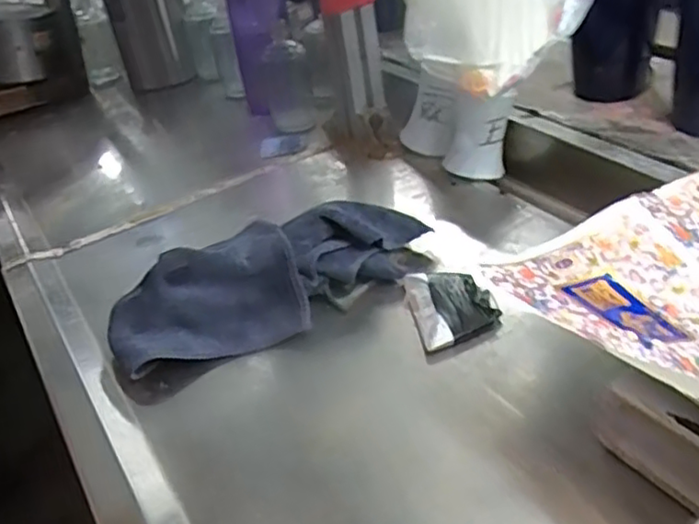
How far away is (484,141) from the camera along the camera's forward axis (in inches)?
24.93

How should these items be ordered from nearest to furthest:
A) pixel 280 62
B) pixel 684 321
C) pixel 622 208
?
1. pixel 684 321
2. pixel 622 208
3. pixel 280 62

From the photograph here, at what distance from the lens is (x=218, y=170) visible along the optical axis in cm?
76.7

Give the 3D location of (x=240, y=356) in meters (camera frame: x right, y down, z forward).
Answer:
(-0.080, 0.070, 0.486)

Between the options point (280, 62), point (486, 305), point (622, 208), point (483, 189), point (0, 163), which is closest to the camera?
point (622, 208)

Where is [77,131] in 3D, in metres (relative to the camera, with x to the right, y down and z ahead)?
(-0.381, -0.184, 0.922)

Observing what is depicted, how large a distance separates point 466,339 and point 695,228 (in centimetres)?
16.7

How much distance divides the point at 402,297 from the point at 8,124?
0.745m

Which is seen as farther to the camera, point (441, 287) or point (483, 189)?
point (483, 189)

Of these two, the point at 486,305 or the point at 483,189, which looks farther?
the point at 483,189

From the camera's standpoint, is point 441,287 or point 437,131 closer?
point 441,287

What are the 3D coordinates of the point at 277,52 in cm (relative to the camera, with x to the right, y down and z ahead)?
(-8.5, -24.5, 77.3)

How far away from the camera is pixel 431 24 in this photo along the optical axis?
1.286 ft

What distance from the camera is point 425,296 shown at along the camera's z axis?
49.6 cm

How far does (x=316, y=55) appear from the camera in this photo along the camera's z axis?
0.802 meters

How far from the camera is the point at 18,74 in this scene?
1.000 metres

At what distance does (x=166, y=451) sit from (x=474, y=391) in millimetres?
204

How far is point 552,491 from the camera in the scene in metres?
0.372

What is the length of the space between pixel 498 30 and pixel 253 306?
0.858 ft

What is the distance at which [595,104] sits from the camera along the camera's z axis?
2.270 feet

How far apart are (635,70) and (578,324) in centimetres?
43.7

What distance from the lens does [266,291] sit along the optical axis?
50.4cm

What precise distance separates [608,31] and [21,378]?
1.295 metres
